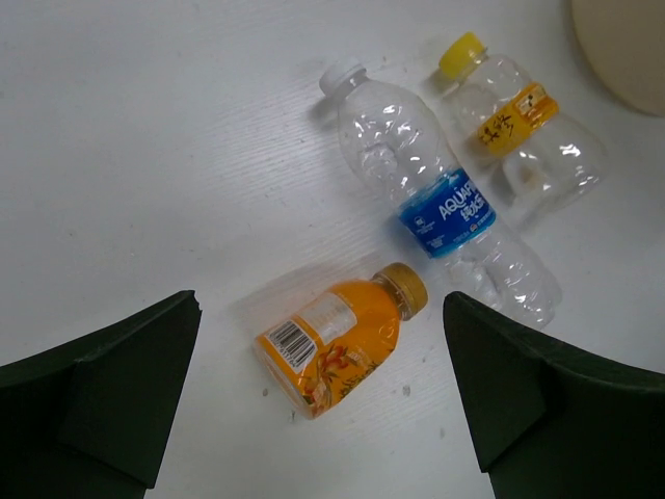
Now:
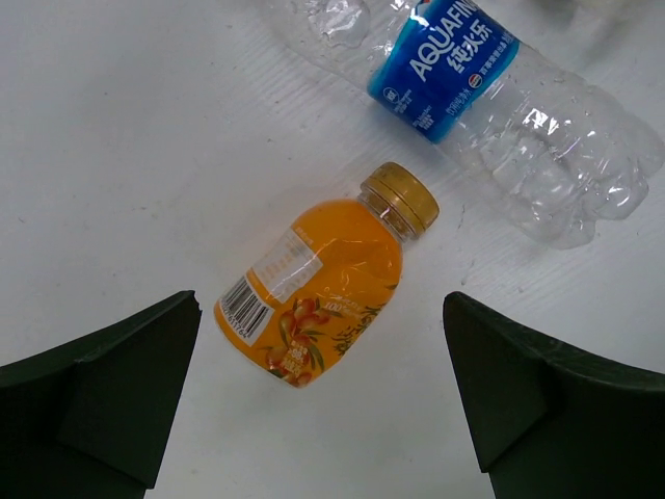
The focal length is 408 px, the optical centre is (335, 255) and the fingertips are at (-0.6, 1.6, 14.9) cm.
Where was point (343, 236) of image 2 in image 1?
[373, 305]
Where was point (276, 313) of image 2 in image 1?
[318, 352]
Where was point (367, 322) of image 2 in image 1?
[367, 374]
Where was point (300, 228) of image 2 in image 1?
[341, 293]
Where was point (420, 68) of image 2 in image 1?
[444, 211]
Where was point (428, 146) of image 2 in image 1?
[425, 258]
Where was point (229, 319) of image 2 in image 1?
[280, 351]
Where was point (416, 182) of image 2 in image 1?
[418, 279]
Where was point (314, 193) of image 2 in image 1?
[332, 272]
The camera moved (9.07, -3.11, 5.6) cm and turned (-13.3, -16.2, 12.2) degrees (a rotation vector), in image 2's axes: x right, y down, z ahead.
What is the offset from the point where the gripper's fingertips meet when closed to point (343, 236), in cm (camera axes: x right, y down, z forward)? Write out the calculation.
Match in image 1: (373, 305)
Lens distortion: small
With the camera's turn undone = (373, 305) rotated by (13.3, 16.2, -12.2) degrees = (496, 187)
Shift in x = 496 − 343 = 153 px
Pixels from centre = 496 − 335 = 161 px
Depth = (focal length × move right − pixels from centre × move ahead) ÷ shift = (408 × 9.07 − 161 × 5.6) ÷ 153 = (3700.56 − 901.6) ÷ 153 = 2798.96 ÷ 153 = 18.3 cm
Right of the camera = (x − centre x) × depth ÷ focal length = (343 − 335) × 18.3 ÷ 408 = 0.4 cm
Down from the camera = (y − centre y) × depth ÷ focal length = (236 − 255) × 18.3 ÷ 408 = -0.9 cm
From the fingertips = (right, down, depth) − fingertips = (0.4, -0.9, 18.3) − (-0.6, 1.6, 14.9) = (1.0, -2.5, 3.4) cm
Between the fingers? no
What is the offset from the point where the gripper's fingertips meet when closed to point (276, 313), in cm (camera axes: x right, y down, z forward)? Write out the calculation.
Match in image 1: (318, 352)
Lens distortion: small
With the camera's turn undone = (318, 352) rotated by (13.3, 16.2, -12.2) degrees = (445, 246)
Shift in x = 445 − 276 = 169 px
Pixels from centre = 445 − 335 = 110 px
Depth = (focal length × move right − pixels from centre × move ahead) ÷ shift = (408 × 9.07 − 110 × 5.6) ÷ 169 = (3700.56 − 616) ÷ 169 = 3084.56 ÷ 169 = 18.3 cm
Right of the camera = (x − centre x) × depth ÷ focal length = (276 − 335) × 18.3 ÷ 408 = -2.6 cm
Down from the camera = (y − centre y) × depth ÷ focal length = (313 − 255) × 18.3 ÷ 408 = 2.6 cm
From the fingertips = (right, down, depth) − fingertips = (-2.6, 2.6, 18.3) − (-0.6, 1.6, 14.9) = (-2.0, 1.0, 3.4) cm
Between the fingers? no
